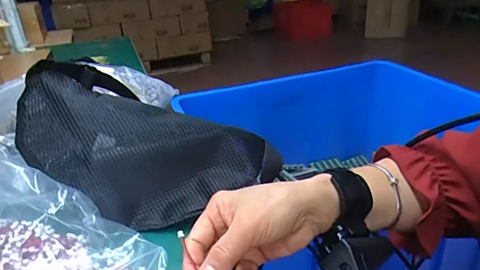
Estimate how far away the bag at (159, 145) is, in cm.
42.7
